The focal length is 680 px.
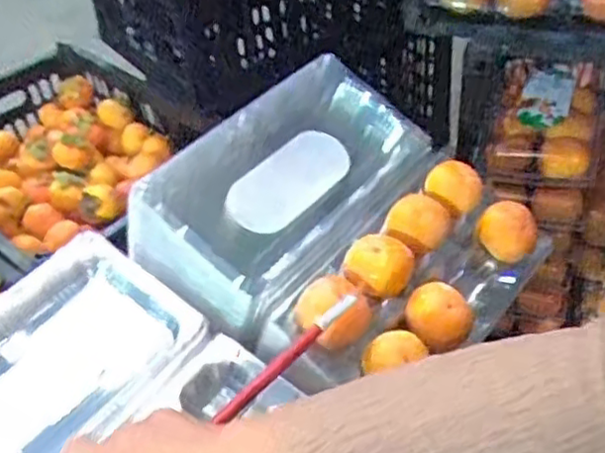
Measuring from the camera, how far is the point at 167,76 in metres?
1.01

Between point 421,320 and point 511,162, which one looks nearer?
point 421,320

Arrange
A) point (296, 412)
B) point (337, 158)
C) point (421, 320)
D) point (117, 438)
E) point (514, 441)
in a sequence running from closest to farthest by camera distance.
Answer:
point (514, 441), point (296, 412), point (117, 438), point (421, 320), point (337, 158)

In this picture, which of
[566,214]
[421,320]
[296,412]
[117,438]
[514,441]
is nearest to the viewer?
[514,441]

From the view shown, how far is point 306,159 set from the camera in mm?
668

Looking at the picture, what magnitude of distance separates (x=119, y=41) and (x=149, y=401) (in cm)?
73.7

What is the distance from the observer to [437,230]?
1.912ft

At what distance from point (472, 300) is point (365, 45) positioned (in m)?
0.67

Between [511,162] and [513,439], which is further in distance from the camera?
[511,162]

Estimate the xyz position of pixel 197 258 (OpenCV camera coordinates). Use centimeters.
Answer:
(-8.3, 2.5, 54.1)

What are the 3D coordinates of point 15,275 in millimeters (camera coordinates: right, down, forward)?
(-324, 55, 784)

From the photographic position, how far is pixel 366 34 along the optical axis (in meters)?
1.08

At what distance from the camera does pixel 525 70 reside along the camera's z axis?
82.8 cm

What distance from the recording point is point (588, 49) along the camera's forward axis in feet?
2.57

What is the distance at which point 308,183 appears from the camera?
2.230 ft

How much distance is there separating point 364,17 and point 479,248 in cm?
54.4

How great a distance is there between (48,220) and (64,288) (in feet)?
1.49

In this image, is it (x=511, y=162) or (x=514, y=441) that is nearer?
(x=514, y=441)

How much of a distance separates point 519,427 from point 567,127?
622 millimetres

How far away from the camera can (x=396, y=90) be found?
1.30 meters

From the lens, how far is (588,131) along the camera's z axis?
0.85 m

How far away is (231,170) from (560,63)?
462mm

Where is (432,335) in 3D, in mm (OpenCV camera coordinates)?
(102, 86, 526)
